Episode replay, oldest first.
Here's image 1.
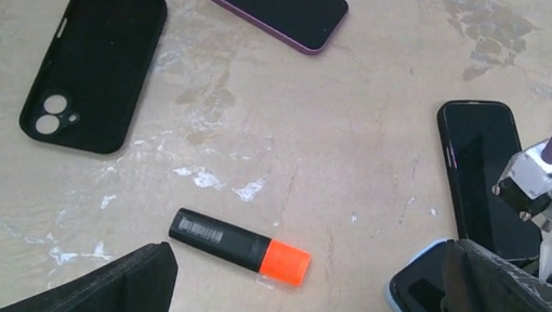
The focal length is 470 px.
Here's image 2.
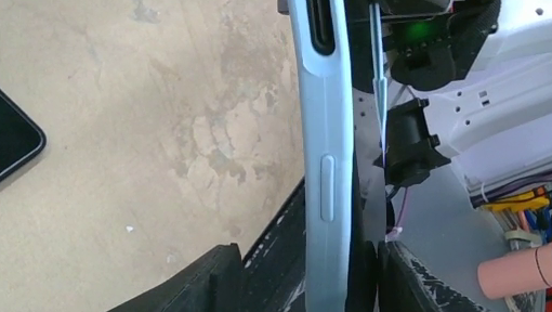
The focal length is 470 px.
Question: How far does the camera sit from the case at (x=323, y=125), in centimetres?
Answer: 11.2 cm

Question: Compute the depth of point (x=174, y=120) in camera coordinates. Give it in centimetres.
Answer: 47.6 cm

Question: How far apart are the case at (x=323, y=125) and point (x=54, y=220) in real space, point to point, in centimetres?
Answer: 31.6 cm

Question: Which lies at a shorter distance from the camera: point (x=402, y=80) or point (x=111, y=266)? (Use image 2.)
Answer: point (x=402, y=80)

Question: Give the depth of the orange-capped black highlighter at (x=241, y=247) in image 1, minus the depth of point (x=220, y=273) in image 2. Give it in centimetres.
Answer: 23.2 cm

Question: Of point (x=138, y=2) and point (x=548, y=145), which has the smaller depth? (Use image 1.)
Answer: point (x=548, y=145)

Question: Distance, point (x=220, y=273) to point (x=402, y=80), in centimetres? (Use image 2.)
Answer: 25.1 cm

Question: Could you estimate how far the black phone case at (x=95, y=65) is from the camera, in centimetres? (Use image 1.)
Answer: 39.7 cm

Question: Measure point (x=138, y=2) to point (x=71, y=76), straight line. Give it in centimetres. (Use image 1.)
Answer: 8.7 cm

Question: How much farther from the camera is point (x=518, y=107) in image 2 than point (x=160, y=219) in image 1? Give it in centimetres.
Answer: 8.0 cm

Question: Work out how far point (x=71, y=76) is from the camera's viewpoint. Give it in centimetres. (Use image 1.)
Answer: 39.2 cm

